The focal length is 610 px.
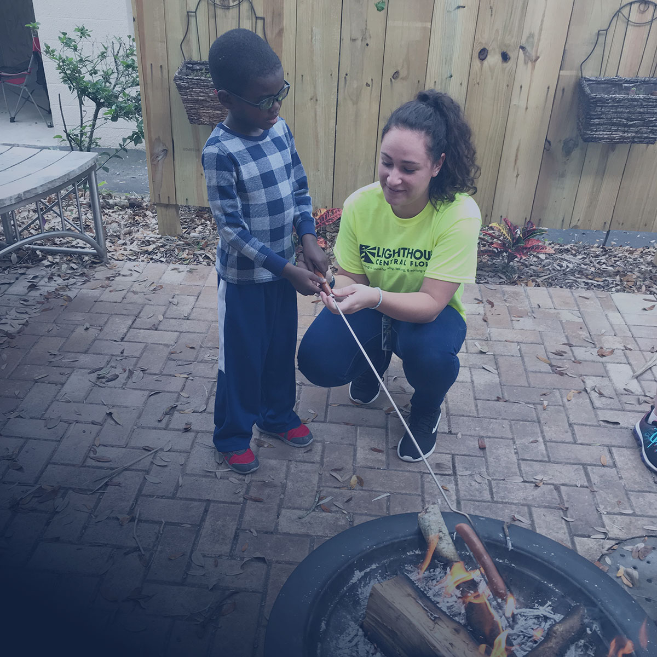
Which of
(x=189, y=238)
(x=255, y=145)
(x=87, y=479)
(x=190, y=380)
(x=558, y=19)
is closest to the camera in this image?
(x=255, y=145)

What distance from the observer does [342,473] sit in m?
2.77

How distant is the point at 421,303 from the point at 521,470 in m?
0.96

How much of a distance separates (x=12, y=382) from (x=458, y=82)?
11.2 feet

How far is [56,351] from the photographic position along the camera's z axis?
3520 millimetres

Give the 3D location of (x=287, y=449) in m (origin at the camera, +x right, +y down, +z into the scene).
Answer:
(-0.20, 0.57, 2.91)

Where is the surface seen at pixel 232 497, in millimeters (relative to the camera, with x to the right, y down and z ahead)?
(-408, 723, 2623)

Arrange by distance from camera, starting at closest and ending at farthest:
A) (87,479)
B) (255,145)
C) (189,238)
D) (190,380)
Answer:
(255,145) → (87,479) → (190,380) → (189,238)

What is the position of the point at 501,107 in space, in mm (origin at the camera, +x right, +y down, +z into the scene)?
(1210, -1543, 4293)

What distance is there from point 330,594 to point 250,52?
5.64 feet

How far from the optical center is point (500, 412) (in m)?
3.18

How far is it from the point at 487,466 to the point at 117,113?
4.02 metres

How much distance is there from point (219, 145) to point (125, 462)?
4.89 feet

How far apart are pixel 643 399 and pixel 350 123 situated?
105 inches

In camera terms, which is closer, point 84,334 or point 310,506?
point 310,506

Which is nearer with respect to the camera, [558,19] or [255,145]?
[255,145]

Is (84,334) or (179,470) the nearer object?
(179,470)

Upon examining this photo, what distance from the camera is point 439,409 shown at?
112 inches

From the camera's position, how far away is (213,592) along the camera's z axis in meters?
2.22

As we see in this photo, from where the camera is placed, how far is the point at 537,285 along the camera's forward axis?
4469mm

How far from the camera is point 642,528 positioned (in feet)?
8.29

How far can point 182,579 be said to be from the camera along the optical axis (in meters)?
2.26

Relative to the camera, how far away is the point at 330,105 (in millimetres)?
4402
